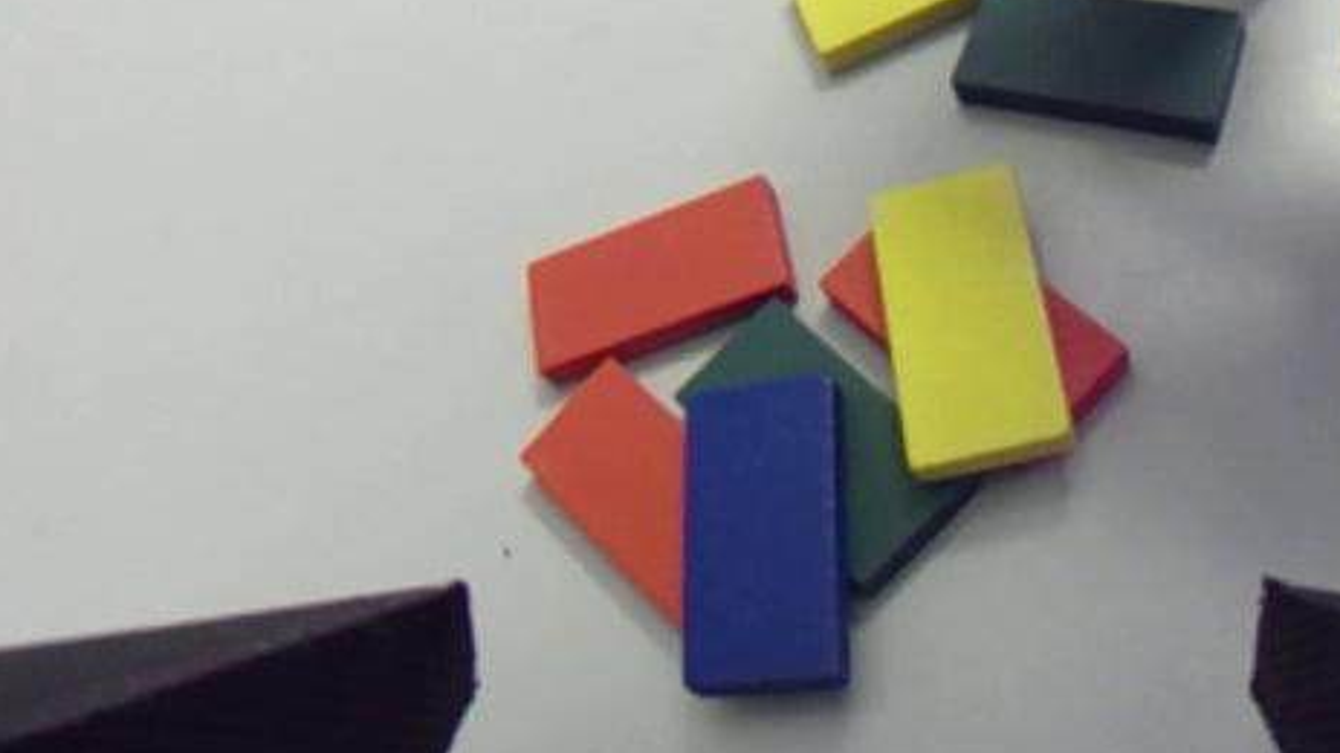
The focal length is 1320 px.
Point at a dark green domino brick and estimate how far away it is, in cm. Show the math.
Position in the image: (1098, 59)
Edges: (971, 37), (1231, 79)
Size in pixels = √((1231 - 971)² + (79 - 37)²) = 263 px
True size ≈ 4.1 cm
Depth = focal length · true size / size in pixels = 1320 · 4.1 / 263 = 20.6 cm
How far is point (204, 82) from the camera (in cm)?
26.9
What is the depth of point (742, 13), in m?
0.23
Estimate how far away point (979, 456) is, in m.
0.16
